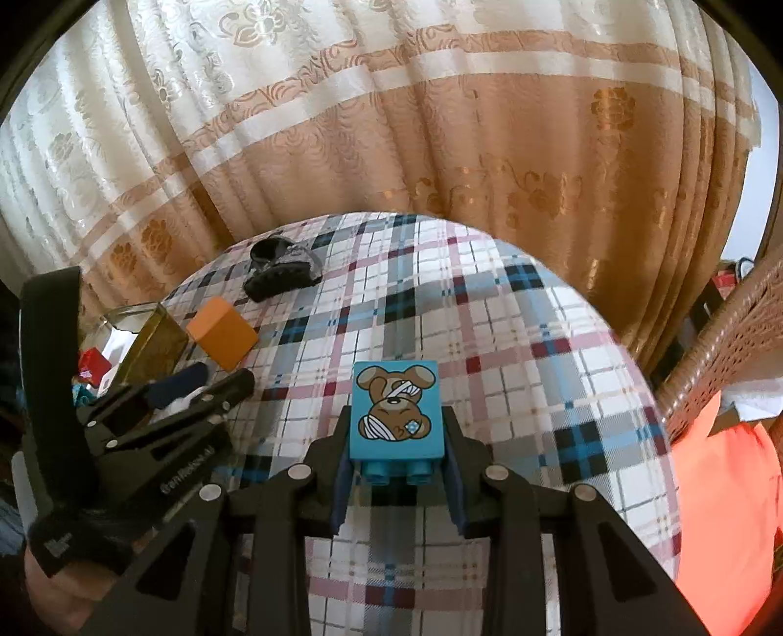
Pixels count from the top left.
Would pulling the teal toy brick seen at (395,438) toward the orange block seen at (224,334) mean dragging it to the right in the image?
No

If you flipped this picture across its horizontal axis, on which side of the orange block seen at (224,334) would the teal toy brick seen at (395,438) be: right or left?
Right

Which half of the photo should I crop off to remove the part of the plaid cloth seen at (537,378), right or left?
Right

If a portrait-mode effect kept the foreground crisp and blurred the background, which of the orange block seen at (224,334) or the teal toy brick seen at (395,438) would end up blurrier?
The orange block

